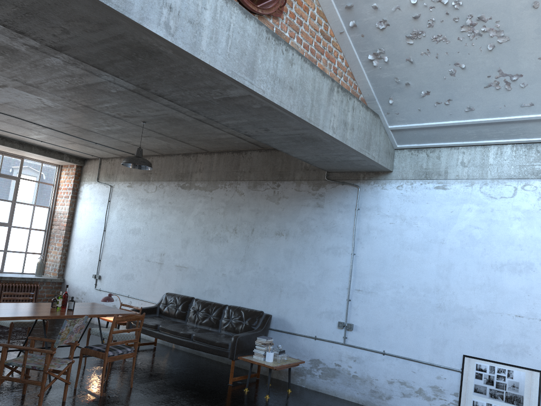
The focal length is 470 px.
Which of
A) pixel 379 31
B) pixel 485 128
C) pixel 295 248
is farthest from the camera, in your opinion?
pixel 295 248

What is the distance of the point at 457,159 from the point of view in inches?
257

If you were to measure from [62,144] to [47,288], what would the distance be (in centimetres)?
360

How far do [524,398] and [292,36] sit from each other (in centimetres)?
498

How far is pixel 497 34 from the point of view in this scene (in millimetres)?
4959

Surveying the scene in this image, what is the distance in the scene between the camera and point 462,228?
20.8 feet

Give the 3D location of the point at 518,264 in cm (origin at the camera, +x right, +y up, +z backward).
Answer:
(311, -77, -587)

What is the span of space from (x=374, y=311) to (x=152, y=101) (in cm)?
438

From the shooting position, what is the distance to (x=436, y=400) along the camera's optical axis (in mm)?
6172

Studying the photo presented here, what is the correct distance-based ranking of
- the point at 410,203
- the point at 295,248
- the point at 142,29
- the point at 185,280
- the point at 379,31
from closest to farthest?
1. the point at 142,29
2. the point at 379,31
3. the point at 410,203
4. the point at 295,248
5. the point at 185,280

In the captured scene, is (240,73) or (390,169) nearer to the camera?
(240,73)

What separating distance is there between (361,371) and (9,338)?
516 cm

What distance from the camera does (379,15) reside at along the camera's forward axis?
17.4ft

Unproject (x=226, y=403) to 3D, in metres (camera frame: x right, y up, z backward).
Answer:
(-0.56, -2.60, -6.06)

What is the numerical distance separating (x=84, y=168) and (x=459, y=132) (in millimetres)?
9197

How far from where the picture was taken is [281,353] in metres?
7.07

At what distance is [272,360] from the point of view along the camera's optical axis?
6720 mm

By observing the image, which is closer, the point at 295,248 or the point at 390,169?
the point at 390,169

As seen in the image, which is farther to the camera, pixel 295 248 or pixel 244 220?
pixel 244 220

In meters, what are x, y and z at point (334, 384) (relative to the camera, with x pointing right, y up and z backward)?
(0.96, -2.72, -7.03)

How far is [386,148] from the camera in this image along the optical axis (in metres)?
6.84

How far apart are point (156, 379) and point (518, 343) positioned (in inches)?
192

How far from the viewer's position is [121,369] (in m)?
7.07
